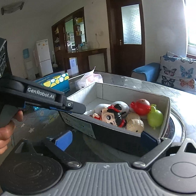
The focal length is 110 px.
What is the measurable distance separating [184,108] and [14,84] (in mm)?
488

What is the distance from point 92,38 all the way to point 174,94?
2715 millimetres

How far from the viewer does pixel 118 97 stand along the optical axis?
402mm

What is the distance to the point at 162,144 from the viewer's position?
0.238 feet

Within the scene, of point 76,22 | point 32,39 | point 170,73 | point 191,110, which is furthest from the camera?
point 32,39

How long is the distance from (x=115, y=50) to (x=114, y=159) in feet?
8.41

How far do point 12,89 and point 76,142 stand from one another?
22.2 cm

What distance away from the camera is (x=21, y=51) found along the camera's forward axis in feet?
10.70

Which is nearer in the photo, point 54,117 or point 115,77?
point 54,117

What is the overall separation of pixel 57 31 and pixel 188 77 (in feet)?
14.92

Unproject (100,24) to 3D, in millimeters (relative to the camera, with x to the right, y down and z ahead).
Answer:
(22, -1777, 2274)

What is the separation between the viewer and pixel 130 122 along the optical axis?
0.845 feet

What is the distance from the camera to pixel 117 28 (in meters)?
2.25

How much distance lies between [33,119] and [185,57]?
1877 mm

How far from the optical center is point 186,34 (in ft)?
3.85

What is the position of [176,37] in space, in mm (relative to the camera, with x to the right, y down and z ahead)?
(1251, -1027, 1308)

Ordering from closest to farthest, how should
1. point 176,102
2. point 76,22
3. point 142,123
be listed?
point 142,123 < point 176,102 < point 76,22

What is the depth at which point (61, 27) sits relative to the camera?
3556mm

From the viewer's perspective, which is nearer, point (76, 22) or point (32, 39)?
point (76, 22)

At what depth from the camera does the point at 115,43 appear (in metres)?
2.38

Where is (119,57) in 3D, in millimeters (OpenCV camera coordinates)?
(492, -957, 2494)

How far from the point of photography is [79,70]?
3320mm

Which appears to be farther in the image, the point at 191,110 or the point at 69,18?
the point at 69,18
